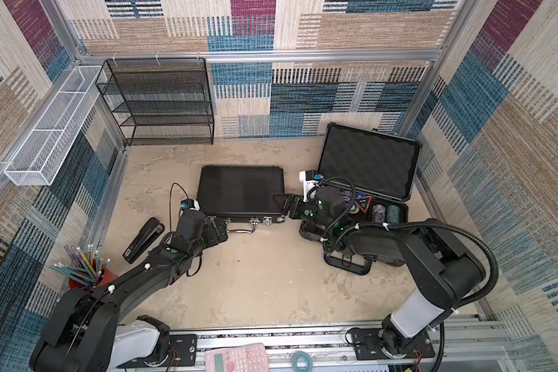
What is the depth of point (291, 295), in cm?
84.0
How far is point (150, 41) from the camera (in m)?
0.926
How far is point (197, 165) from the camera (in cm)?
113.8
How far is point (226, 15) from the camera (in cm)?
86.7
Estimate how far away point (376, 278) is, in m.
0.864
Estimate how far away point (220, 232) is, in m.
0.814
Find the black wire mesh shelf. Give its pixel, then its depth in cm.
(154, 101), 111.8 cm
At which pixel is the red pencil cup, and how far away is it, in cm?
(81, 262), 77.1 cm
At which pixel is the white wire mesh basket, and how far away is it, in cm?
(38, 158), 71.9 cm
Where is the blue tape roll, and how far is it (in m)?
(296, 356), 0.731 m
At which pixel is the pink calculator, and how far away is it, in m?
(231, 367), 0.712 m
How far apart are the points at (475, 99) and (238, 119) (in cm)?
78.5
